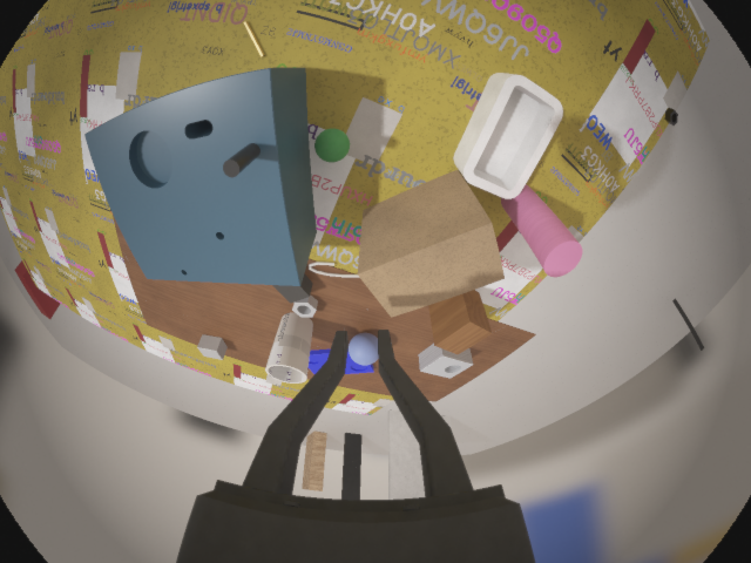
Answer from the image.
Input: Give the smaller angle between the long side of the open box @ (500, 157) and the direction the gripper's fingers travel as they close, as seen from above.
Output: 71°.
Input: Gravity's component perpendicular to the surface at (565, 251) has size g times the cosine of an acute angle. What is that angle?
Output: 0°.
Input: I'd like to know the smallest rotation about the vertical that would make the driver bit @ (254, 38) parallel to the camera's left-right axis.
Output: 70°.
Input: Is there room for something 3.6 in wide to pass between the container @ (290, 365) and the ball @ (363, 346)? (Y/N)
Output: N.
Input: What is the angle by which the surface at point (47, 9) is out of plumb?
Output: 90°.
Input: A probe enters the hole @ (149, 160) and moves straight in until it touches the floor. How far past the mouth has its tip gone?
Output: 0.3 in.
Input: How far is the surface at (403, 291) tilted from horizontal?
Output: 0°.
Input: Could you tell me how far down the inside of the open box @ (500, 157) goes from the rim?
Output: 0.9 in.
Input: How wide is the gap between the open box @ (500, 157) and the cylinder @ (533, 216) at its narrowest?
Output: 0.3 in.
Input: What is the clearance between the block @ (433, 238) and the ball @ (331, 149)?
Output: 2.0 in.
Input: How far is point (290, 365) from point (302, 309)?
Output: 2.7 in.
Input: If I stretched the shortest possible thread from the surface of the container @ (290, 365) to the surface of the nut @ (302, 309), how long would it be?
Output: 0.4 in.
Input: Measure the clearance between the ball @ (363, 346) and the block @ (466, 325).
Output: 3.1 in.
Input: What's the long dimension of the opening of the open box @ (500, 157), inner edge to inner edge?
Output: 2.9 in.
